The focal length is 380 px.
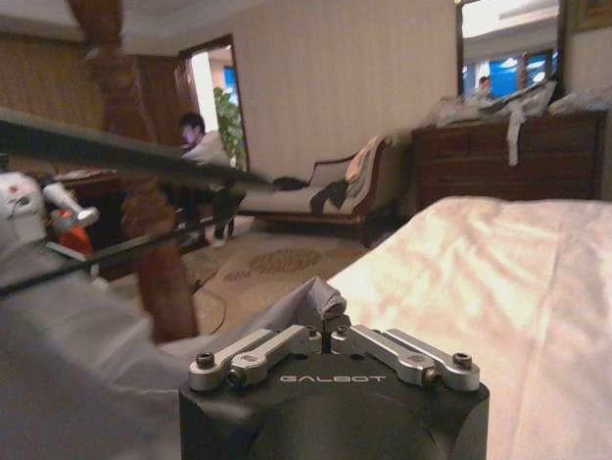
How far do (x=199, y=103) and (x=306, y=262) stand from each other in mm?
3032

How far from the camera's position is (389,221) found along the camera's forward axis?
355.5 centimetres

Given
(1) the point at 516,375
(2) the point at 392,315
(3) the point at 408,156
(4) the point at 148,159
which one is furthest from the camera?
(3) the point at 408,156

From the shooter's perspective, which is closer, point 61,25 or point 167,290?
point 167,290

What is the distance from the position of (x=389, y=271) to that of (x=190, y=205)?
302.2 centimetres

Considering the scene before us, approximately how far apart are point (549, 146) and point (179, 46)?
4218 millimetres

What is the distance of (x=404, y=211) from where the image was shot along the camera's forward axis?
3.510m

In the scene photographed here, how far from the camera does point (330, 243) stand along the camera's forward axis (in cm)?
328.0

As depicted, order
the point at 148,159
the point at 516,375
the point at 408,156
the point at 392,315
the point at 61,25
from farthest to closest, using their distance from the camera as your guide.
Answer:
1. the point at 61,25
2. the point at 408,156
3. the point at 392,315
4. the point at 516,375
5. the point at 148,159

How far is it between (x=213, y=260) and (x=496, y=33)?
9.074 ft

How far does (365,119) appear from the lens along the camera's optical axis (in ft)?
11.756

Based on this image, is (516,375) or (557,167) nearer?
(516,375)

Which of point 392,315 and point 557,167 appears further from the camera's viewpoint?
point 557,167

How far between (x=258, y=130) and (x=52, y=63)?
7.689 ft

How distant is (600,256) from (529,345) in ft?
1.520

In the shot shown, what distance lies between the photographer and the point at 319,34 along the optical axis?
3626mm

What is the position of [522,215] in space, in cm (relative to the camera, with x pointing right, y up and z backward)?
(67.2, 4.6, -119.3)

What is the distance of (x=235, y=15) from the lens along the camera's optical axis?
13.530ft

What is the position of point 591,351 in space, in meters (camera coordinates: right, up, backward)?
(0.368, -0.156, -0.492)

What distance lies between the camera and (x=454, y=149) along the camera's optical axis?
275.7 centimetres

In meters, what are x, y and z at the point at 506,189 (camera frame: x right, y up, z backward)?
(1.380, 0.277, -2.641)

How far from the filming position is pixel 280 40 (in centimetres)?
387.9

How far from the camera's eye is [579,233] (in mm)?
963
